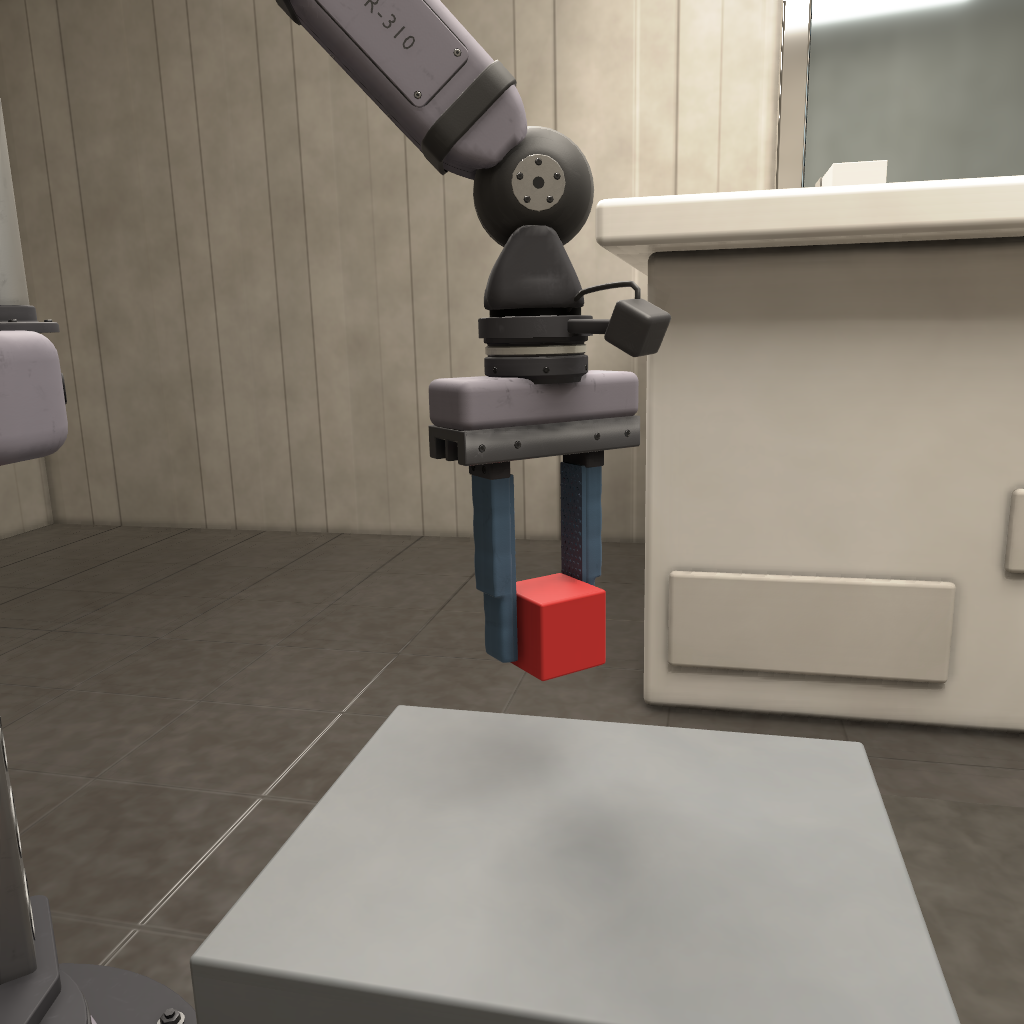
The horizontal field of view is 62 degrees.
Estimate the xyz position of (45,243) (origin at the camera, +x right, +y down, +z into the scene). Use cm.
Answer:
(-166.3, -95.7, 305.3)

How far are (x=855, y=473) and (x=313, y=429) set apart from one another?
6.581 ft

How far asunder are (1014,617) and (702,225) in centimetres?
82.8

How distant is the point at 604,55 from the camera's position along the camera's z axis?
8.234ft

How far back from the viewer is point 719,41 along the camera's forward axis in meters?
2.434

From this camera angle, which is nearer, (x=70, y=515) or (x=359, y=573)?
(x=359, y=573)

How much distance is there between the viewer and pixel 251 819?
126.8 cm

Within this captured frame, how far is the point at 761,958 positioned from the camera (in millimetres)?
392

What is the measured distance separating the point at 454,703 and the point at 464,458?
1224mm

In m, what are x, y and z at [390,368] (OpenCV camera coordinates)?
(-0.406, -0.479, 2.862)

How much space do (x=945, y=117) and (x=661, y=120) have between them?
76.5cm

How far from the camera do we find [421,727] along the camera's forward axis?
2.053 feet

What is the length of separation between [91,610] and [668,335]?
168.0 cm

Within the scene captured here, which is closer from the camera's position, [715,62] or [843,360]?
[843,360]

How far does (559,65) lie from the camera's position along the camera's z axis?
8.344 feet

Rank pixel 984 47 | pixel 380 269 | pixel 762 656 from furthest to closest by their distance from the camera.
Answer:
1. pixel 380 269
2. pixel 984 47
3. pixel 762 656

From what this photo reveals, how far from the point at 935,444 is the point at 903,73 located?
4.834 feet

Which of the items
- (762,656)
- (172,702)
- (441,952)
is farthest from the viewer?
(172,702)

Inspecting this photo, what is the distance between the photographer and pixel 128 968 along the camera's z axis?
0.976 metres

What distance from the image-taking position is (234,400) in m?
3.017

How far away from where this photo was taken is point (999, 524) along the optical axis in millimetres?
1396

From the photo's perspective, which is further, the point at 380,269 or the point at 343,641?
the point at 380,269

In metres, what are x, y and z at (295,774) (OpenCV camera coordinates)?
(-0.352, 0.427, 1.393)
